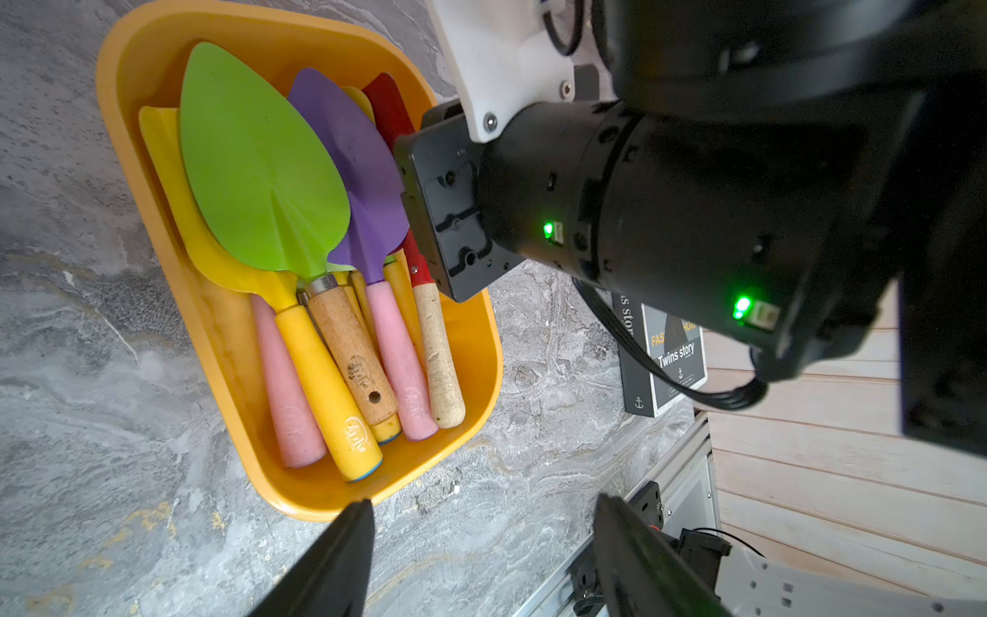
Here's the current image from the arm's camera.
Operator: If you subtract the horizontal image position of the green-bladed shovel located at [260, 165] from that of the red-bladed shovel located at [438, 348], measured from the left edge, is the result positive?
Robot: yes
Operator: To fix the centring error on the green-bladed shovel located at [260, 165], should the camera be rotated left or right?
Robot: left
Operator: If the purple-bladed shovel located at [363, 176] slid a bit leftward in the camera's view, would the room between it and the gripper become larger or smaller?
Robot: larger
